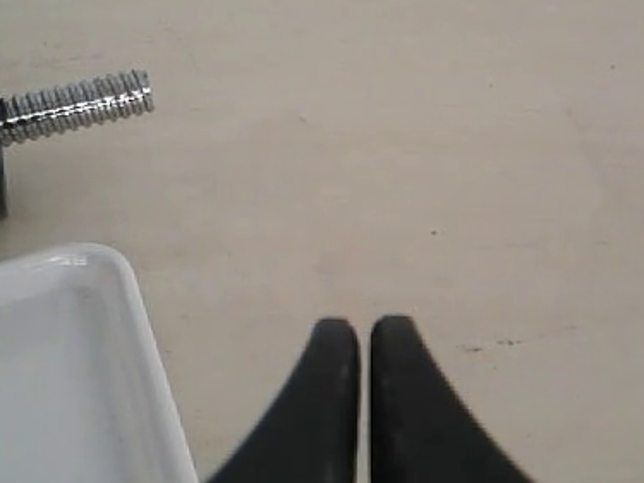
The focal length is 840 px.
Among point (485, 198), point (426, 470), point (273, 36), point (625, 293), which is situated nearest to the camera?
point (426, 470)

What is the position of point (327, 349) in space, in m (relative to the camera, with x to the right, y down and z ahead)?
(0.001, 0.013, 0.106)

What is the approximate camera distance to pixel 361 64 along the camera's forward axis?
541 millimetres

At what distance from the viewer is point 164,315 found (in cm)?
38.1

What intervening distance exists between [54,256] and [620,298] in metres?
0.257

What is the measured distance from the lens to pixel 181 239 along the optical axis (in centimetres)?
42.0

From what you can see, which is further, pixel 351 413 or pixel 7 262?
pixel 7 262

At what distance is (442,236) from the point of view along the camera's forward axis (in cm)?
40.8

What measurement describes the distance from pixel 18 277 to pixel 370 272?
6.27 inches

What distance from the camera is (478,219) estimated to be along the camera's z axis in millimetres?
416

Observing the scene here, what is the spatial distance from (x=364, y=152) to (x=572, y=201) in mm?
116

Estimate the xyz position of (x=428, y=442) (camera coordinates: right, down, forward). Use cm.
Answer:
(1.1, 2.0, 8.6)

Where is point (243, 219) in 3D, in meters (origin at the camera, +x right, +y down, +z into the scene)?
(-0.039, -0.011, 0.428)

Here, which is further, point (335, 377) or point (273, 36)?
point (273, 36)

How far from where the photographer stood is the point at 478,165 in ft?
1.477

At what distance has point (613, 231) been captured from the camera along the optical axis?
403mm

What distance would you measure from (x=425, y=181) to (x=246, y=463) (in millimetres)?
369

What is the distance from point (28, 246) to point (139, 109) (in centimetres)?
8.4

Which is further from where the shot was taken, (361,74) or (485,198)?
(361,74)

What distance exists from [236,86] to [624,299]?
273mm

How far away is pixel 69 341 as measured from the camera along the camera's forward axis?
37.4cm

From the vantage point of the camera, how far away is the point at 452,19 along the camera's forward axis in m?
0.584

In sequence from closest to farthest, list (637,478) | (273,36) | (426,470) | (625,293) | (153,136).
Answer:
(426,470) < (637,478) < (625,293) < (153,136) < (273,36)
